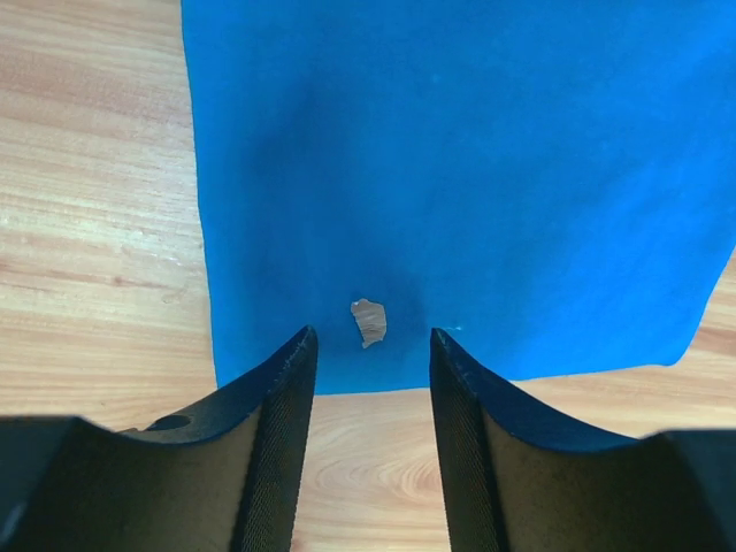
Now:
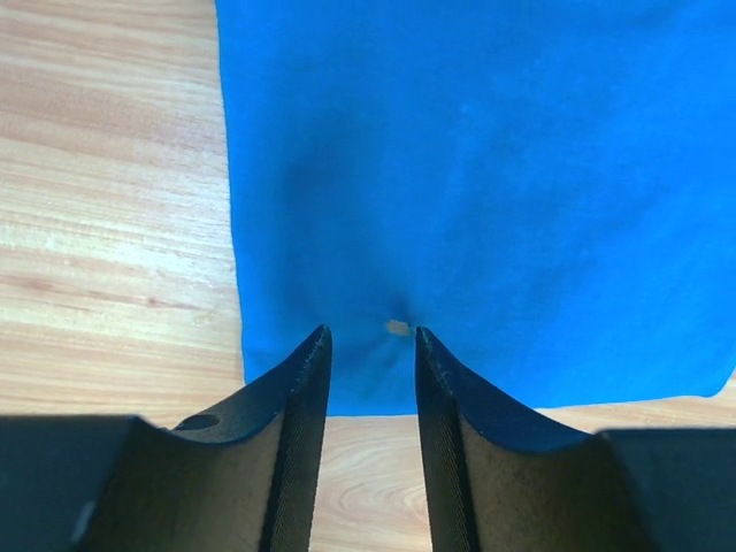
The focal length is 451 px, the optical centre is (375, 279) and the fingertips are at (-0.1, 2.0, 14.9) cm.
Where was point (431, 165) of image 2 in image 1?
[405, 141]
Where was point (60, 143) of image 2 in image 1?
[11, 112]
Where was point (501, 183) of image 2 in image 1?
[476, 159]
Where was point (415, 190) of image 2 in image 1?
[389, 167]
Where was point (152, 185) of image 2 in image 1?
[114, 159]
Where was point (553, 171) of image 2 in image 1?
[526, 147]
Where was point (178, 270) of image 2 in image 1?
[145, 248]
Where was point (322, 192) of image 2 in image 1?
[293, 168]
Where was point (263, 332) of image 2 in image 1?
[235, 316]
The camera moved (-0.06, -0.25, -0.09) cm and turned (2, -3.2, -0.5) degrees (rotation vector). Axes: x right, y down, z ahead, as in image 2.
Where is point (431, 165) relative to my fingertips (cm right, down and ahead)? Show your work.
In image 1: (405, 141)
Lens distortion: small, but the point shifts too little to triangulate reliably
Depth: about 13.5 cm
Right of the camera = (x - centre x) * depth / focal length = (431 - 375) * 13.5 / 451 = 1.7 cm
Down from the camera = (y - centre y) * depth / focal length = (165 - 279) * 13.5 / 451 = -3.4 cm
From the fingertips = (right, down, depth) - fingertips = (1.7, -3.4, 13.5) - (-0.1, 2.0, 14.9) = (1.8, -5.4, -1.4) cm
Would the fingertips close on that exact spot? no
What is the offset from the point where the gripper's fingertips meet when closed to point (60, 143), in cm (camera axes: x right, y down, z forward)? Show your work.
In image 1: (11, 112)
Lens distortion: small
Corrected for the turn = (11, 112) rotated by (-2, 3.2, 0.5) degrees = (56, 133)
Shift in y = 133 - 143 = -10 px
Pixels from centre = 133 - 279 = -146 px
Depth = (focal length * move down - pixels from centre * move ahead) / shift = (451 * (-0.25) - (-146) * (-0.09)) / (-10) = (-112.75 - 13.14) / (-10) = -125.89 / (-10) = 12.6 cm
Right of the camera: about -9.0 cm
Down from the camera: about -3.9 cm
From the fingertips = (right, down, depth) - fingertips = (-9.0, -3.9, 12.6) - (-0.1, 2.0, 14.9) = (-8.9, -5.9, -2.3) cm
Would the fingertips close on that exact spot? no
